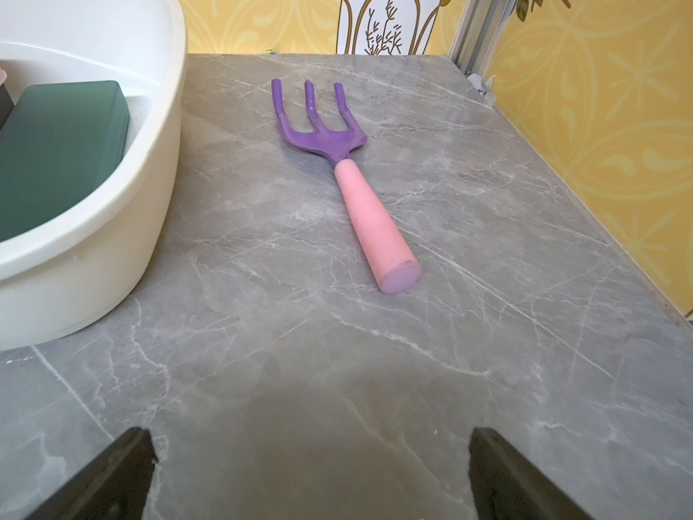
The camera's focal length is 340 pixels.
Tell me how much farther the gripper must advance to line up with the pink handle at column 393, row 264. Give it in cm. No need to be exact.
11 centimeters
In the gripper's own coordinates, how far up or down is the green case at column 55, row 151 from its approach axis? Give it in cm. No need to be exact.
4 centimeters up
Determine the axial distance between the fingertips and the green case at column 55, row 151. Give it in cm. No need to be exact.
16 centimeters
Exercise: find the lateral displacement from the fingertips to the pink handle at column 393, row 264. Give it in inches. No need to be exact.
2 inches right
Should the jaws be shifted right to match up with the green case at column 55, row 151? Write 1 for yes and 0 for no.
0
